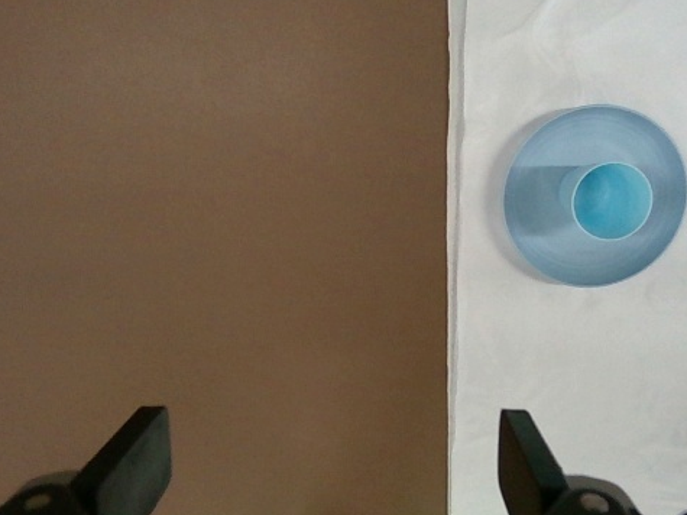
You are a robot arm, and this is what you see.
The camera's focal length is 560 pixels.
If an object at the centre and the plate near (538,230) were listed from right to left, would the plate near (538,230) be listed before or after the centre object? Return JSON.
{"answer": "before"}
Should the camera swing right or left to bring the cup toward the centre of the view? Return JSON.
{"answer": "right"}
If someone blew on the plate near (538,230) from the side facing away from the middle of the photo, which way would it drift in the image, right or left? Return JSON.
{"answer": "left"}
